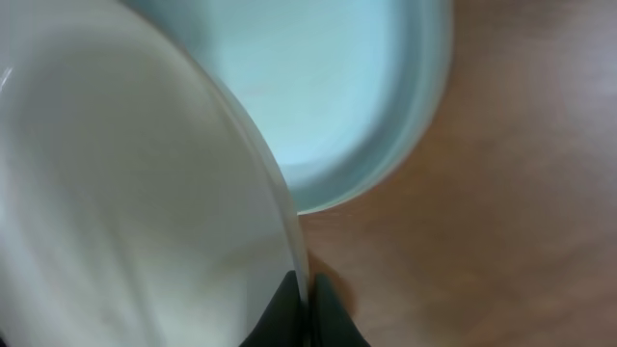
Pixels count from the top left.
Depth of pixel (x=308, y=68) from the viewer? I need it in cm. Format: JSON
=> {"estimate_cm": 17.1}
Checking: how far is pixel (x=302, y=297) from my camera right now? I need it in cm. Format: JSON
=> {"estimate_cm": 7.9}
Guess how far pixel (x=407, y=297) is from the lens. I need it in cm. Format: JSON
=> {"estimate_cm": 24.3}
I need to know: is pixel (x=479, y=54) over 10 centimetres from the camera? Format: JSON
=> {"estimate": true}
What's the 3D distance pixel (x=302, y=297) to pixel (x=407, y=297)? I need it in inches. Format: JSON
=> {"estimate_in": 7.7}
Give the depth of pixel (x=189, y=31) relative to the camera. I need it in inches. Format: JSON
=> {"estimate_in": 7.0}
